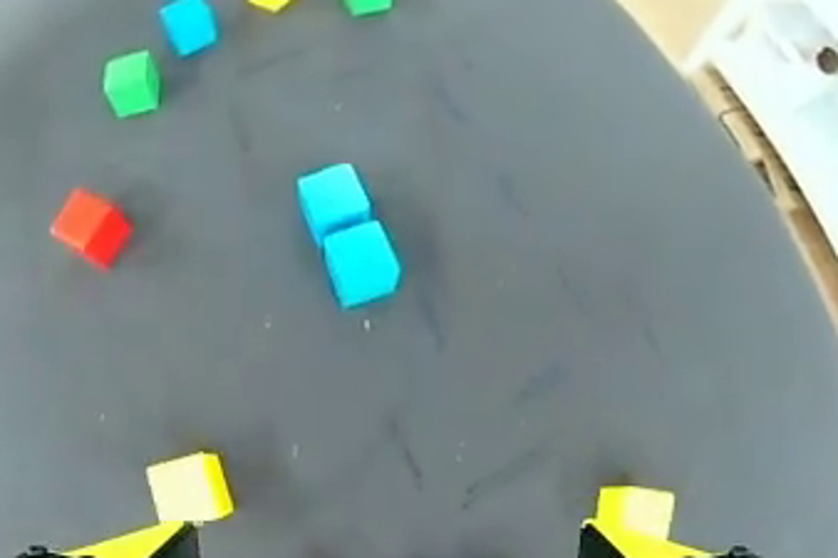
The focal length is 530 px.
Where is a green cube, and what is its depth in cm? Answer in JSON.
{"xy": [130, 75], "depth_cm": 26.8}
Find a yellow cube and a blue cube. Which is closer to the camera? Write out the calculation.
Yellow cube: at (189, 492), depth ≈ 21.5 cm
Blue cube: at (360, 261), depth ≈ 25.1 cm
Comparison: 21.5 < 25.1
Answer: yellow cube
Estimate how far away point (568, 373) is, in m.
0.280
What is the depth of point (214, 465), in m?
0.237
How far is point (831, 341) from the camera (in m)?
0.309
